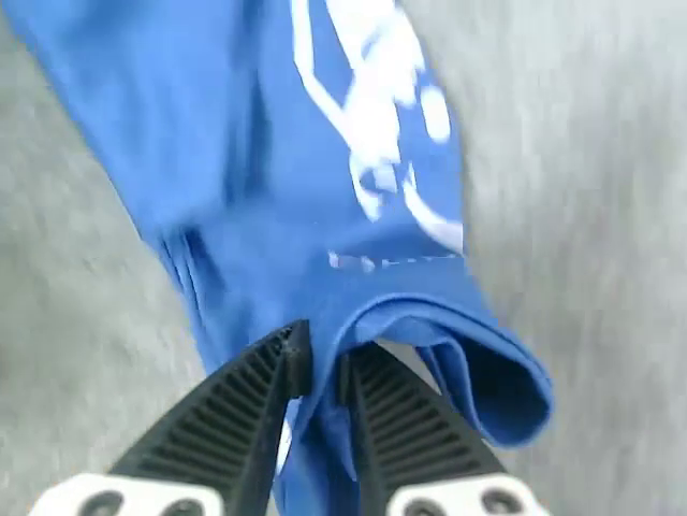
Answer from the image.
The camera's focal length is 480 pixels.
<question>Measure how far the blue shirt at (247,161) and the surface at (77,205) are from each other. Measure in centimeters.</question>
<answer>That's roughly 7.5 centimeters.</answer>
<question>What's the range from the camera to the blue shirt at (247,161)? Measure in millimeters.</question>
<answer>Roughly 196 millimeters from the viewpoint.</answer>
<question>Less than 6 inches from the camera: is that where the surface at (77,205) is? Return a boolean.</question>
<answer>false</answer>
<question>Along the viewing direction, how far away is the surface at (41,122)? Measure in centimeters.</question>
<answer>Close to 19.6 centimeters.</answer>
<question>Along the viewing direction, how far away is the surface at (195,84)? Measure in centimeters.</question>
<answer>19.3 centimeters or so.</answer>
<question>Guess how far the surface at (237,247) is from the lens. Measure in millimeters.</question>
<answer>Its depth is about 201 millimeters.</answer>
